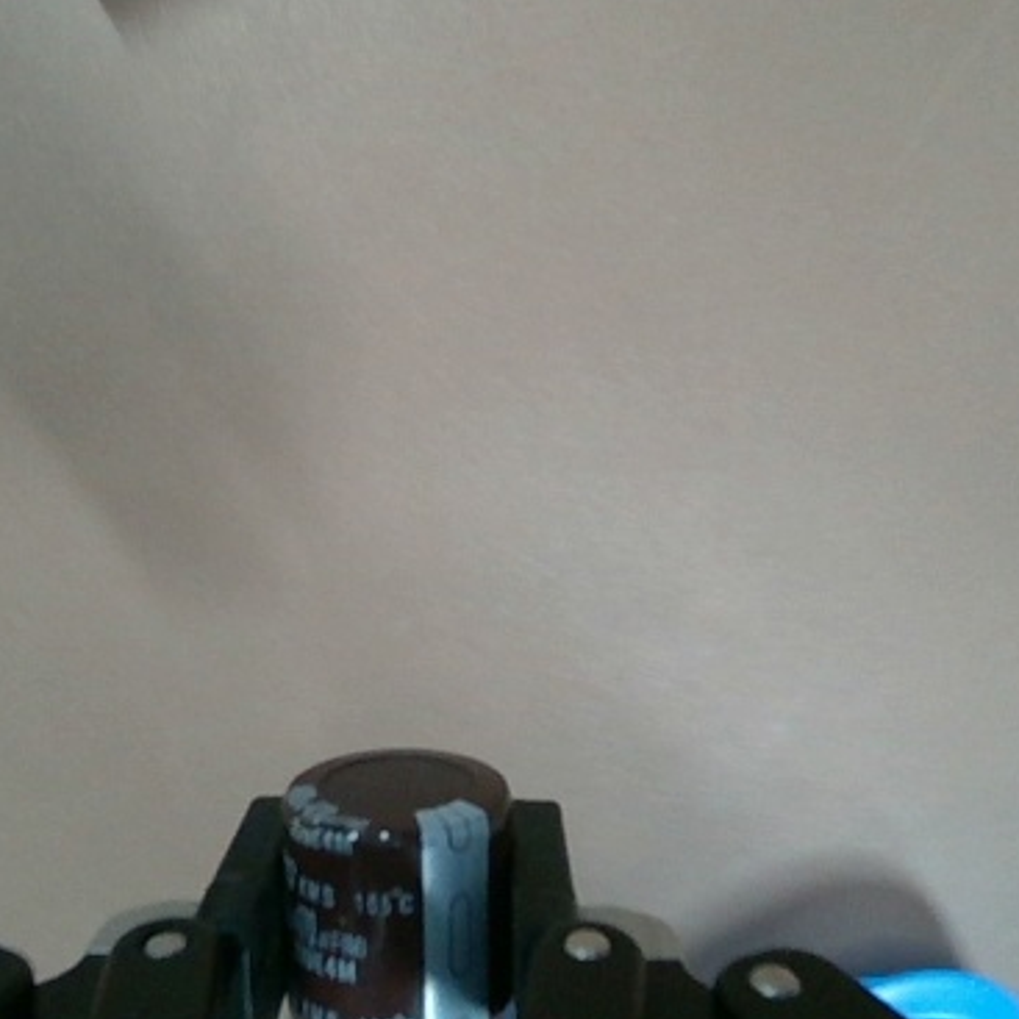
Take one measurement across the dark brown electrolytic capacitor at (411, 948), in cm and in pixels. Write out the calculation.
Real size ≈ 2.5 cm
Opposite edges: (290, 948), (490, 948)
Apparent size = 490 - 290 = 200 px
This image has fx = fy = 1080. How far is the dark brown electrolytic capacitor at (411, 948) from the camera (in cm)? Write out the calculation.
Distance = focal length · real size / apparent size = 1080 · 2.5 / 200 = 13.5 cm
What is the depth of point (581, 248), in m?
0.25
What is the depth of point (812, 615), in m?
0.28
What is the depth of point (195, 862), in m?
0.27
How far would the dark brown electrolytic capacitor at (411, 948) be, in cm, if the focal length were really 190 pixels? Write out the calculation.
Distance = focal length · real size / apparent size = 190 · 2.5 / 200 = 2.4 cm
